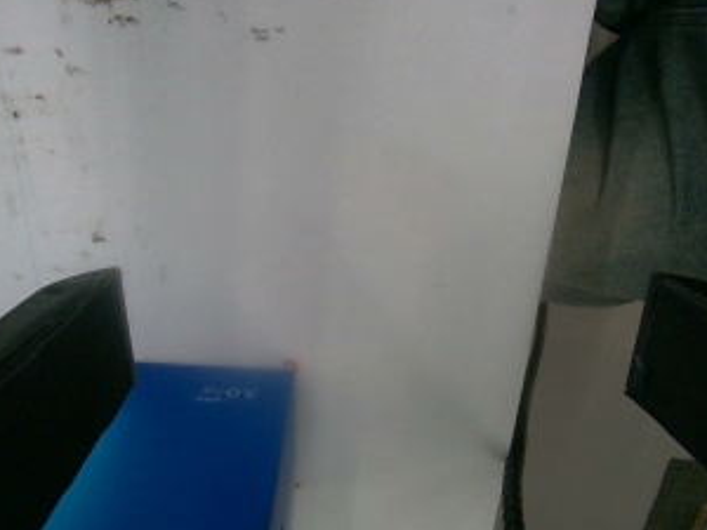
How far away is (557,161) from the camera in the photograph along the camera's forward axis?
0.281 m

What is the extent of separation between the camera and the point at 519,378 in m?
0.326

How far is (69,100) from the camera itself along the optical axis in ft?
0.855

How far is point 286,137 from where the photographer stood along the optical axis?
27.1cm

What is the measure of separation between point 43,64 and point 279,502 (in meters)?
0.249

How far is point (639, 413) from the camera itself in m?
1.134

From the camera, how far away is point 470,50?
0.854 feet

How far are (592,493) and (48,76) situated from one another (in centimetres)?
134.3

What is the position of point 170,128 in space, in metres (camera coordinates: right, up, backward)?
(-0.097, 0.073, -0.267)

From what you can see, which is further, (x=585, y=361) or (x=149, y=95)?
(x=585, y=361)

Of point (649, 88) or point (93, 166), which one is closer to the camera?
point (93, 166)

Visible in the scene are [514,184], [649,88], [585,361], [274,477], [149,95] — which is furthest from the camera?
[585,361]

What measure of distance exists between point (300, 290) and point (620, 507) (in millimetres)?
1264

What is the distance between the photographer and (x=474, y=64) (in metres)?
0.263

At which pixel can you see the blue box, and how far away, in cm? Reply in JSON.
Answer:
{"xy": [184, 458], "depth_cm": 23.9}

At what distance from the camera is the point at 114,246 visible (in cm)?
28.8

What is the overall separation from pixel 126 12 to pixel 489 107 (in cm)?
18.9

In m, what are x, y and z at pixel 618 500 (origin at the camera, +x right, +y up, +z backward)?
(0.619, -0.552, -1.216)
